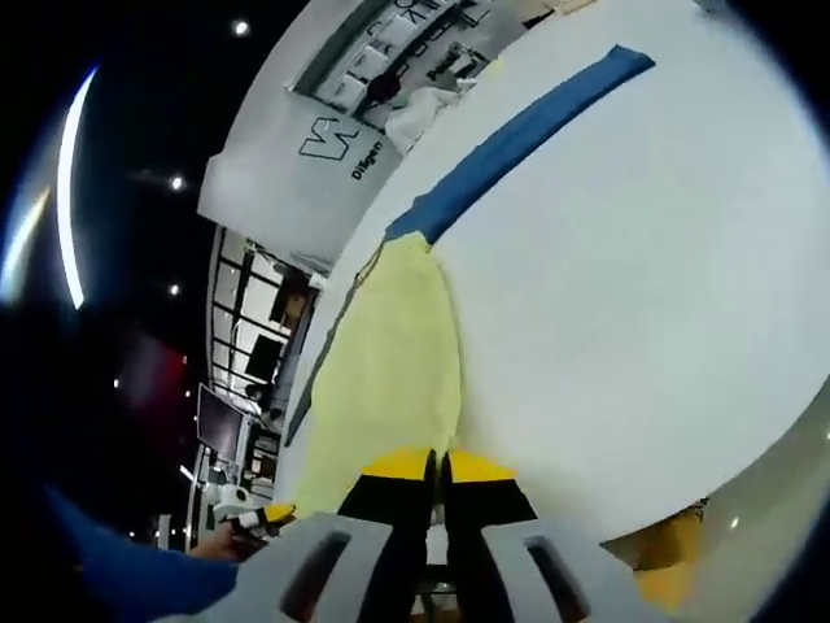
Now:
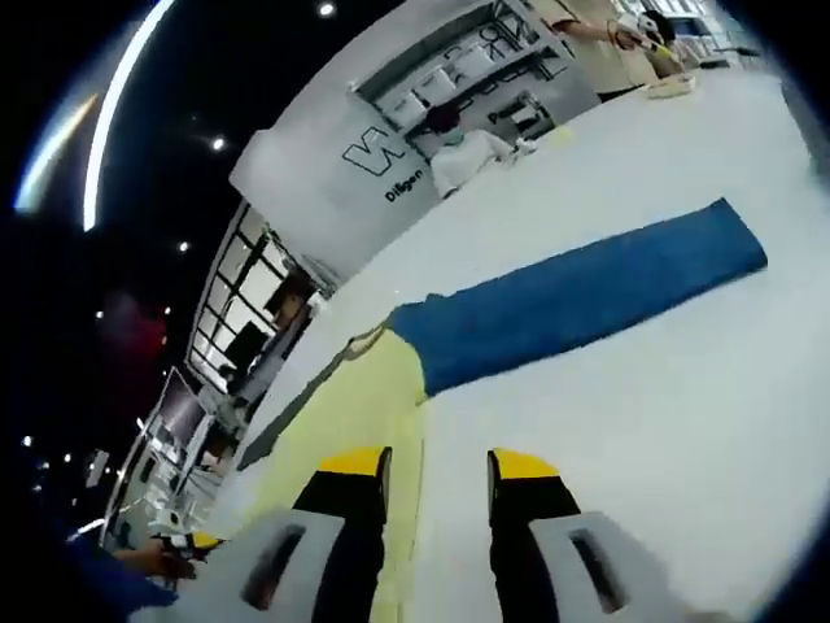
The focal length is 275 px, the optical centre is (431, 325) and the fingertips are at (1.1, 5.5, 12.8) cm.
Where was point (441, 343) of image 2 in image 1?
[432, 212]
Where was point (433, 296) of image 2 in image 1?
[419, 198]
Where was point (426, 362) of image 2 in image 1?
[424, 230]
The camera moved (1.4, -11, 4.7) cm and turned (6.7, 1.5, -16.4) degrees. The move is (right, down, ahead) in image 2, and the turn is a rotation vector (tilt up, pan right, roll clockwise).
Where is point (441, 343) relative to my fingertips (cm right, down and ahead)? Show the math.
In image 1: (432, 212)
Lens distortion: small
Corrected for the turn = (432, 212) rotated by (-6.7, -1.5, 16.4) degrees = (451, 251)
Disparity in y = 251 - 343 = -92 px
Pixels from centre = 251 - 325 = -74 px
Depth = (focal length * move down - pixels from centre * move ahead) / disparity = (275 * (-11) - (-74) * 4.7) / (-92) = (-3025 - (-347.8)) / (-92) = -2677.2 / (-92) = 29.1 cm
Right of the camera = (x - centre x) * depth / focal length = (441 - 431) * 29.1 / 275 = 1.1 cm
Down from the camera = (y - centre y) * depth / focal length = (343 - 325) * 29.1 / 275 = 1.9 cm
Offset = (right, down, depth) - fingertips = (1.1, 1.9, 29.1) - (1.1, 5.5, 12.8) = (0.0, -3.6, 16.3) cm
Between the fingers? no
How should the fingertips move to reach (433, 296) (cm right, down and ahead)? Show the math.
In image 1: (419, 198)
Lens distortion: too large to triangulate
Depth ≈ 38.0 cm
Right of the camera = (x - centre x) * depth / focal length = (433 - 431) * 38.0 / 275 = 0.3 cm
Down from the camera = (y - centre y) * depth / focal length = (296 - 325) * 38.0 / 275 = -4.0 cm
Offset = (right, down, depth) - fingertips = (0.3, -4.0, 38.0) - (1.1, 5.5, 12.8) = (-0.8, -9.5, 25.2) cm
Between the fingers? no
